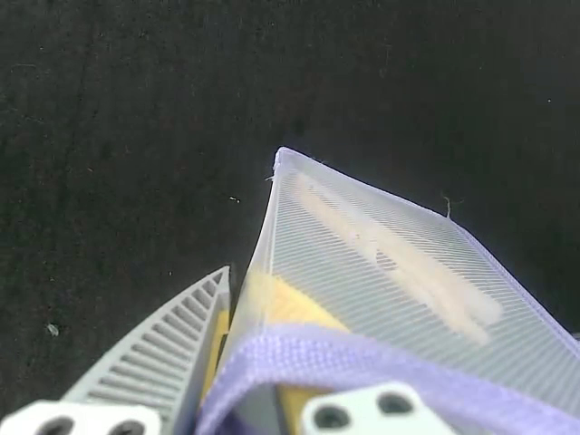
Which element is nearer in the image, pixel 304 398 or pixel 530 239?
pixel 304 398

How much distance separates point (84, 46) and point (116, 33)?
19 millimetres

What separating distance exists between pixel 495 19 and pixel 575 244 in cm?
16.2

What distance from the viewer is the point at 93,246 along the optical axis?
0.24m

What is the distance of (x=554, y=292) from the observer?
28.5 centimetres

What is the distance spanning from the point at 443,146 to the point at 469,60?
2.29 inches

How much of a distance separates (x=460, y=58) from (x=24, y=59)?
0.864 feet

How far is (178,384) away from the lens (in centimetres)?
8.6

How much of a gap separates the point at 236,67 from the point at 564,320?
0.916 feet

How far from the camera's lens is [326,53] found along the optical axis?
0.26m

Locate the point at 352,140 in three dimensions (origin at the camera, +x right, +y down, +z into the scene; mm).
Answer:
(46, -46, 261)

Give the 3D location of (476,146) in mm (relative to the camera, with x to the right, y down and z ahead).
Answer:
(129, -43, 273)

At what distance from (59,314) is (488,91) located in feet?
0.99

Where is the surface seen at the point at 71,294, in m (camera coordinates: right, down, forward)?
(-0.121, 0.048, 0.240)

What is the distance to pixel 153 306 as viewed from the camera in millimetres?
248

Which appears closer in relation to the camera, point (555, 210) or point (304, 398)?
point (304, 398)

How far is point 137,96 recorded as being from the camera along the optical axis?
0.791 ft

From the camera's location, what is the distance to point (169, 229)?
24.7 cm

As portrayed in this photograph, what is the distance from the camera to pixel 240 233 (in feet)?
0.84

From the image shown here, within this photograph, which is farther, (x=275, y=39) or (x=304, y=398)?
(x=275, y=39)

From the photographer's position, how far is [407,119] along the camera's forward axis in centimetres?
26.6
